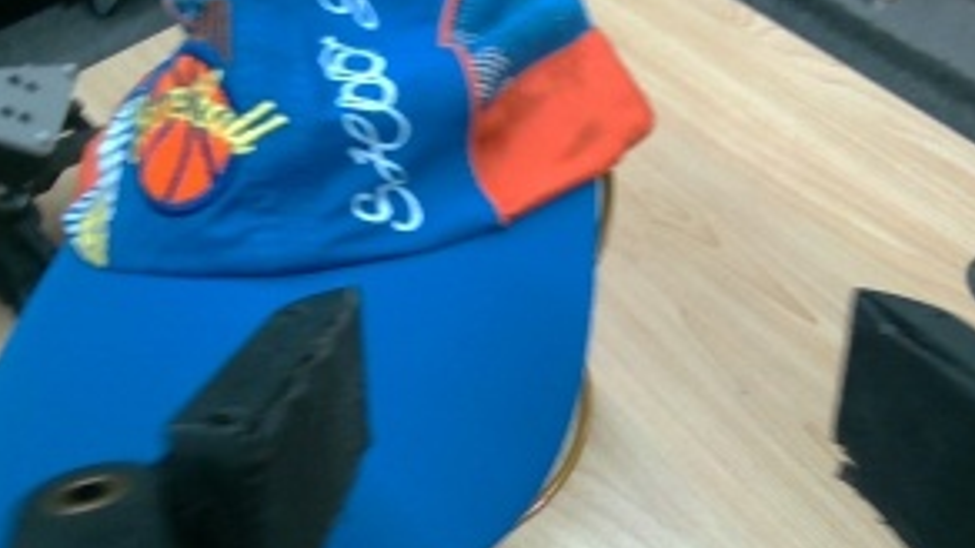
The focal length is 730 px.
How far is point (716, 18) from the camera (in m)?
0.547
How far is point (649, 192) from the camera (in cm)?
46.0
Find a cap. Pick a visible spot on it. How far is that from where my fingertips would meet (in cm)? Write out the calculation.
Where the fingertips would meet: at (597, 329), depth ≈ 11.2 cm
Cap: at (392, 111), depth ≈ 14.9 cm
Ahead = object depth - fingertip depth = 14.9 - 11.2 = 3.7 cm
Right of the fingertips ≈ -3.9 cm
Down from the fingertips ≈ -4.2 cm
Straight-line distance = sqrt(ahead^2 + right^2 + down^2) = sqrt(3.7^2 + (-3.9)^2 + (-4.2)^2) = 6.8 cm
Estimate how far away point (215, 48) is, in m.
0.142
